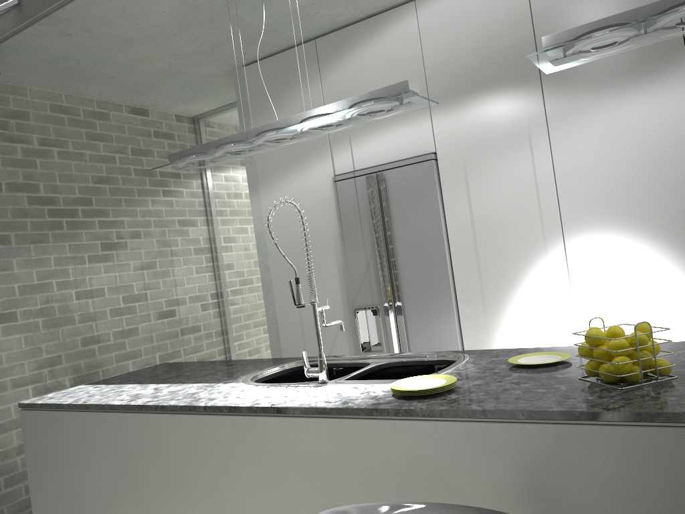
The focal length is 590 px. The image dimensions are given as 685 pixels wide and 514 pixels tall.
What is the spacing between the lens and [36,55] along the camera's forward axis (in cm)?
377

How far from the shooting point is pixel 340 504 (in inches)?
74.4

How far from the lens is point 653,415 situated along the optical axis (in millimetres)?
1397

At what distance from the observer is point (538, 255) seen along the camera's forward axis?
3374 mm

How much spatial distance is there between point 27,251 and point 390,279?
2.51 meters

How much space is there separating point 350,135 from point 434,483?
2.71 m

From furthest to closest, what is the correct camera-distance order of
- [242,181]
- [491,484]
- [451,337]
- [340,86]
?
1. [242,181]
2. [340,86]
3. [451,337]
4. [491,484]

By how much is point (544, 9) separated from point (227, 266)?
344 cm

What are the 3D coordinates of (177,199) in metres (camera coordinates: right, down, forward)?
(-1.48, -0.51, 5.33)

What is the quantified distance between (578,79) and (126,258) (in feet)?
11.6

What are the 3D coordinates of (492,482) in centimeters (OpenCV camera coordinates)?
(41, 61, 162)

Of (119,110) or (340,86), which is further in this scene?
(119,110)

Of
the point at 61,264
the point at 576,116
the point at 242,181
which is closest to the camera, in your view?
the point at 576,116

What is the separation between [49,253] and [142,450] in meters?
2.40

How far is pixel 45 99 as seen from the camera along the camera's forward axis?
4363 mm

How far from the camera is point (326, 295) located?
4.16m

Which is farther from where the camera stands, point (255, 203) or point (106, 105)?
point (106, 105)

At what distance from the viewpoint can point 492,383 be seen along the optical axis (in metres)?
1.90

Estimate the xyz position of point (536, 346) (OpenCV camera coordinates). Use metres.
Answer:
(1.11, 0.51, 3.41)

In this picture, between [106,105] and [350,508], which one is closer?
[350,508]

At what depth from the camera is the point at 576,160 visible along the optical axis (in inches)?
127

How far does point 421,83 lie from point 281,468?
2.55 metres

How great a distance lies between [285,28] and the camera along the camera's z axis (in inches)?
153
